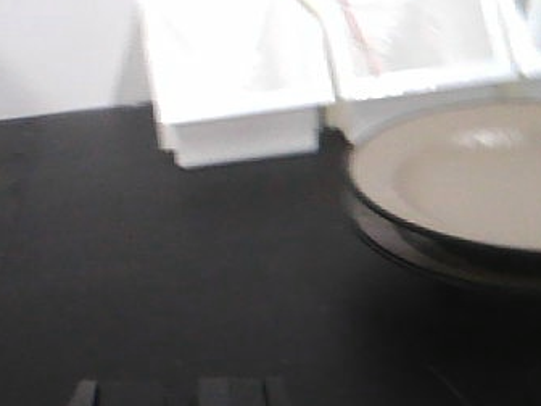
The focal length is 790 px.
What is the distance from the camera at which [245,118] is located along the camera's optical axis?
72.1 centimetres

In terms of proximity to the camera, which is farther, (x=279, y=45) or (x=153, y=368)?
(x=279, y=45)

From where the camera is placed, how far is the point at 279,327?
0.508 meters

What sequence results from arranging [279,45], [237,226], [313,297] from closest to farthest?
[313,297] < [237,226] < [279,45]

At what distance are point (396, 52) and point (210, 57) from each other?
7.98 inches

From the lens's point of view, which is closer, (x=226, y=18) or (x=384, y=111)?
(x=384, y=111)

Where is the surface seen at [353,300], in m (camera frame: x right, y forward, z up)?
(0.054, 0.532, -0.064)

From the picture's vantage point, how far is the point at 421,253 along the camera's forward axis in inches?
18.82

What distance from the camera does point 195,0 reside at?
879 mm

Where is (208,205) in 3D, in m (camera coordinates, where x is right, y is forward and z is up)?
(-0.052, 0.667, -0.002)

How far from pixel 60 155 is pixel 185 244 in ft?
0.799

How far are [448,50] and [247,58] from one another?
21.6cm

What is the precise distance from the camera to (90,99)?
0.909 meters

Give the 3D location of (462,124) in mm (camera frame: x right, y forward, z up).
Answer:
(139, 608, 57)

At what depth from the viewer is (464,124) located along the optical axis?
23.94 inches

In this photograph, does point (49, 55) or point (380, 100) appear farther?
point (49, 55)

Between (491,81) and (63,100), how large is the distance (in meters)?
0.463

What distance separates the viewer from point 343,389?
452mm

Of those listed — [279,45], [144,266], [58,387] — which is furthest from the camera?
[279,45]

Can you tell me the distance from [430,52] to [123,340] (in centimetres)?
51.2

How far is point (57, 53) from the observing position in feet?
2.893

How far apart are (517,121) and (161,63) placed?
1.003 ft

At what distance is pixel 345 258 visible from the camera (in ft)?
1.903
